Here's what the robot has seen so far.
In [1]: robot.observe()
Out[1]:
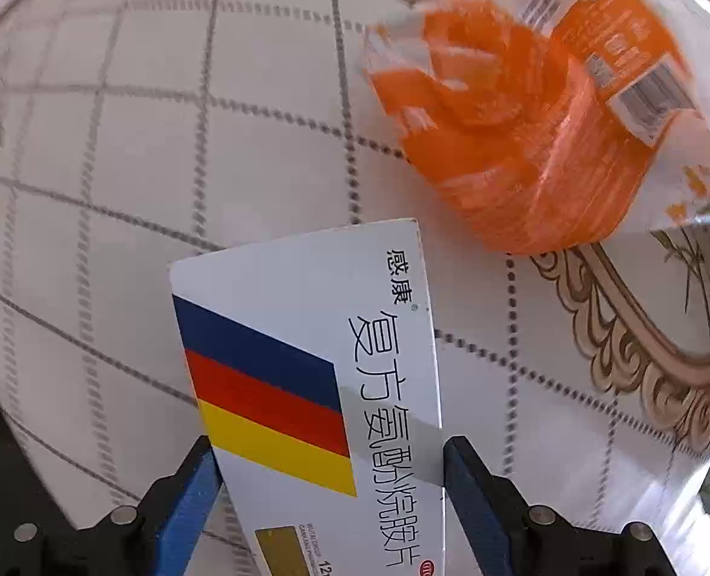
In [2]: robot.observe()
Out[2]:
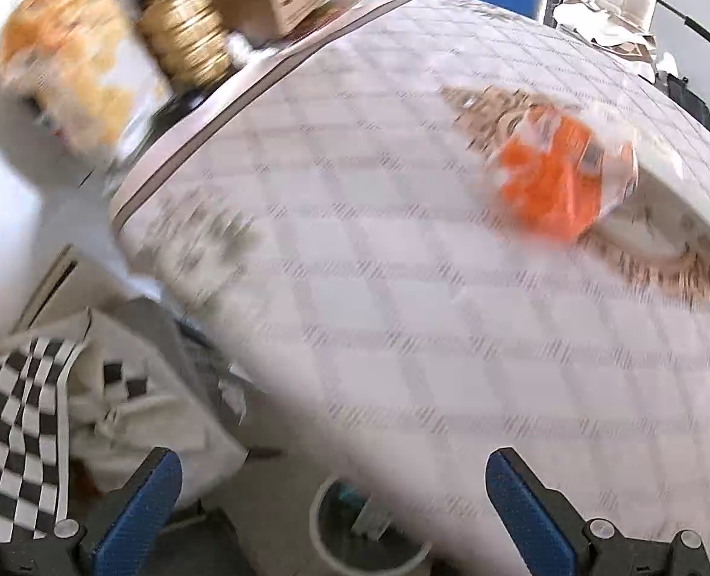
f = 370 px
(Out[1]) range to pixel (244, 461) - 97 mm
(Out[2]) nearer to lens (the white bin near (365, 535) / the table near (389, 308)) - the table
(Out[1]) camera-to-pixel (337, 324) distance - 100 mm
